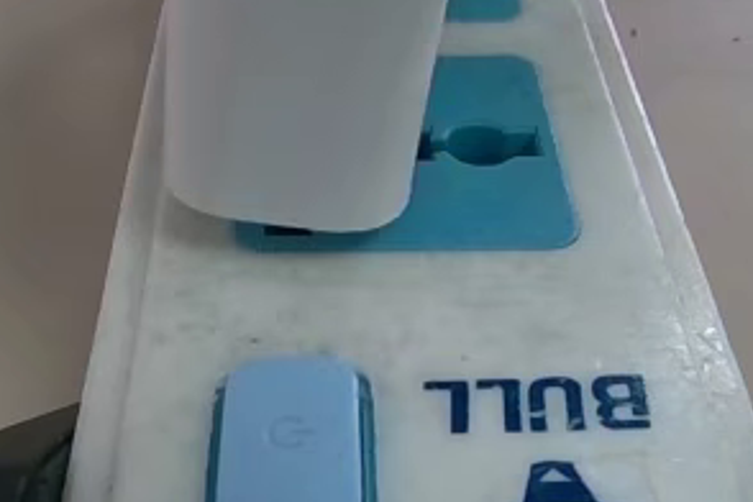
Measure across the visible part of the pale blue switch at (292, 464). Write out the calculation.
True span ≈ 1.1 cm
Edges: (216, 464), (362, 464)
Apparent span = 362 − 216 = 146 px
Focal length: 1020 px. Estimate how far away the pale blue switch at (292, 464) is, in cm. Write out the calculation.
Distance = focal length × true span ÷ apparent span = 1020 × 1.1 ÷ 146 = 7.7 cm
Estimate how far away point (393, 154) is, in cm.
9.3
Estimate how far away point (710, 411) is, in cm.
8.5
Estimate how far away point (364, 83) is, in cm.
8.7
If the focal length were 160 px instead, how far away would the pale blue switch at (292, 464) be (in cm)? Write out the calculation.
Distance = focal length × true span ÷ apparent span = 160 × 1.1 ÷ 146 = 1.2 cm
